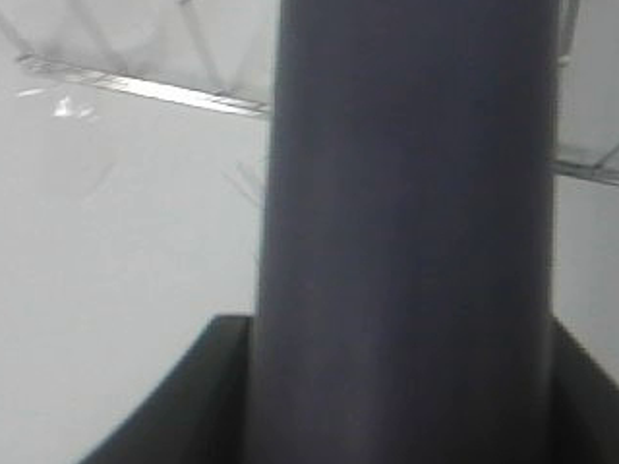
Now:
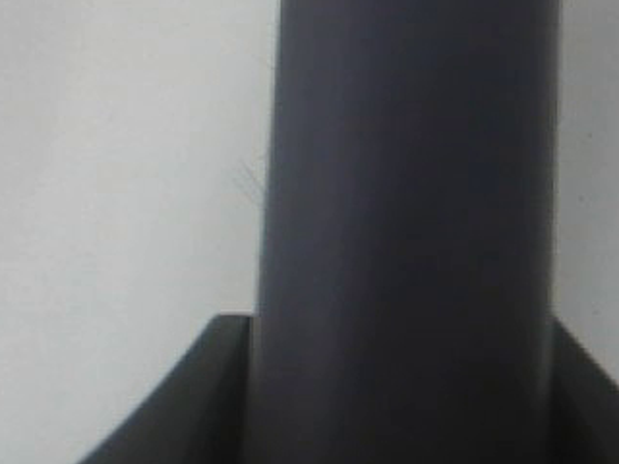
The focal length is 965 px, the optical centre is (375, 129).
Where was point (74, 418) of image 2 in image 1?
out of view
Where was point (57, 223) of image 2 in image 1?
out of view
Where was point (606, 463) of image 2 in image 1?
on the gripper
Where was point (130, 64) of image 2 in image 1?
out of view
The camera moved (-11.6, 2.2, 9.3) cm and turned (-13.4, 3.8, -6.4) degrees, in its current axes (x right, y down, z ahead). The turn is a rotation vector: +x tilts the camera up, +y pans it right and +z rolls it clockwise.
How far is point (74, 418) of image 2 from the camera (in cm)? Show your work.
Same point in image 1: out of view, so can't triangulate
Depth ≈ 26.7 cm
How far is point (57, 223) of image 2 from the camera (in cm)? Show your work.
Same point in image 1: out of view, so can't triangulate
Depth ≈ 26.4 cm
